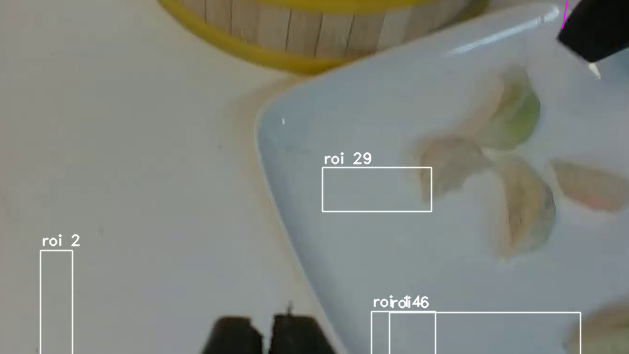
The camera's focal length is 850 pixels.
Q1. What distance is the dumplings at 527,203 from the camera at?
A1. Depth: 48.3 cm.

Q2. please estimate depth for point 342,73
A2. Depth: 50.4 cm.

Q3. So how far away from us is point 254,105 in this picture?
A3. Close to 51.2 cm.

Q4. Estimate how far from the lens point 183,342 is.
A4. It's 43.7 cm away.

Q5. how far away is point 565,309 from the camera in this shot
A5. I'd say 46.9 cm.

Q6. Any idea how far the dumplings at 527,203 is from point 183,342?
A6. Roughly 20.2 cm in a straight line.

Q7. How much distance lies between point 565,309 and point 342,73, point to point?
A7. I'd say 17.9 cm.

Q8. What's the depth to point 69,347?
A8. Close to 42.8 cm.

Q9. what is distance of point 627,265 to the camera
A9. Point 627,265 sits about 48.6 cm away.

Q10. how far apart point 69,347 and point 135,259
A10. approx 5.8 cm

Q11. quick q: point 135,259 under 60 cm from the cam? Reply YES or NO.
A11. YES

